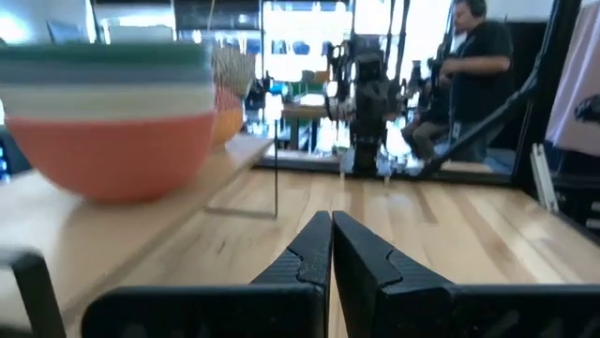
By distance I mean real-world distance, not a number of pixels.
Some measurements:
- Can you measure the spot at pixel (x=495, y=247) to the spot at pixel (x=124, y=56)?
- about 545 millimetres
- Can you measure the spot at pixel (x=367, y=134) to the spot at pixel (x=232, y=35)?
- about 3278 millimetres
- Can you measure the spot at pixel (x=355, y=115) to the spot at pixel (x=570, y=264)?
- about 404 millimetres
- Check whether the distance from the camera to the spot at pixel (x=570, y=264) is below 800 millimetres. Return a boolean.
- true
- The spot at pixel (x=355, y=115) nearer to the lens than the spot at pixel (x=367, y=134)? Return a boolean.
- true
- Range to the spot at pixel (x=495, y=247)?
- about 479 millimetres
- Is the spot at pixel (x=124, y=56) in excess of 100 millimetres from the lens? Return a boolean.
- true
